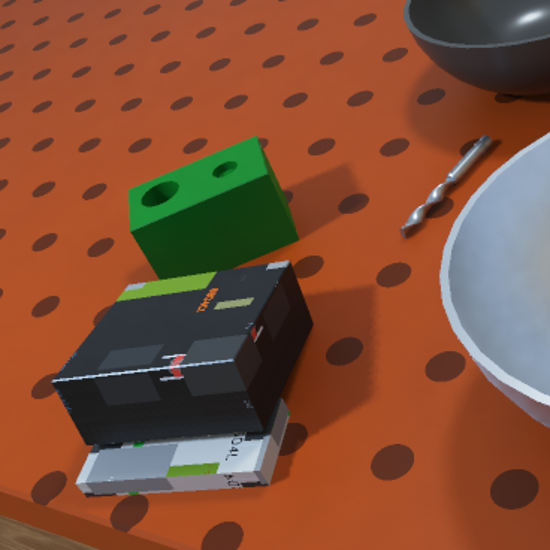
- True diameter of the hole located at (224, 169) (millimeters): 13
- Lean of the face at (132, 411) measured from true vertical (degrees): 10
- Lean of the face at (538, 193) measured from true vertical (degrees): 22
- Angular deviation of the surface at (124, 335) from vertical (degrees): 80
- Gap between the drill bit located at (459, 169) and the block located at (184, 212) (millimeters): 57
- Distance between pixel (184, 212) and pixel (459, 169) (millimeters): 135
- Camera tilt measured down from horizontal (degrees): 34
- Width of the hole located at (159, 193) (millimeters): 20
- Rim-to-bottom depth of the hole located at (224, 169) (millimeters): 4
